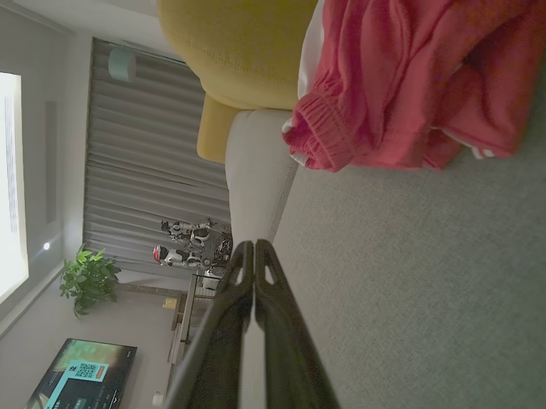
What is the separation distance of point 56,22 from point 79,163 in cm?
156.7

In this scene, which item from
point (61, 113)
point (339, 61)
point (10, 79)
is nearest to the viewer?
point (339, 61)

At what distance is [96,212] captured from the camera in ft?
12.48

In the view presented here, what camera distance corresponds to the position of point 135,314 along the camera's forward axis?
3.19m

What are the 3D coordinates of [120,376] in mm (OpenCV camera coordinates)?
(-1434, 1622, 2387)

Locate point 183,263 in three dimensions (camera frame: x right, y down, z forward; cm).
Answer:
(-125.4, 82.7, 381.2)

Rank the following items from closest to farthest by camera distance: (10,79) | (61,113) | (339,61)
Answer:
(339,61) < (10,79) < (61,113)

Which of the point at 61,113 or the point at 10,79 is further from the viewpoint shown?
the point at 61,113

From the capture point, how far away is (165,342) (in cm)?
292.5

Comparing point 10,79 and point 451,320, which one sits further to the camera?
point 10,79

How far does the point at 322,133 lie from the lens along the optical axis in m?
0.16

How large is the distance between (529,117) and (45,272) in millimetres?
4780

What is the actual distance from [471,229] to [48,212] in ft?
14.44

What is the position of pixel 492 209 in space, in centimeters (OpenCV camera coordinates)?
(10.7, 0.3, 14.3)

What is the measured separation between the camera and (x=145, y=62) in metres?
3.39

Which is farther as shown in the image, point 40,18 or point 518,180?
point 40,18

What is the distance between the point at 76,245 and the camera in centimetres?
383.9

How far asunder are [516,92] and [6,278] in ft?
12.91

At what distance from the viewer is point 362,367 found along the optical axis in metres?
0.20

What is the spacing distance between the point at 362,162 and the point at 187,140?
3.83m

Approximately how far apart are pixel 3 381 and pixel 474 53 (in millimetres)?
3563

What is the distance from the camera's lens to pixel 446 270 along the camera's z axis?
15.8cm

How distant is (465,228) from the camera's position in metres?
0.15
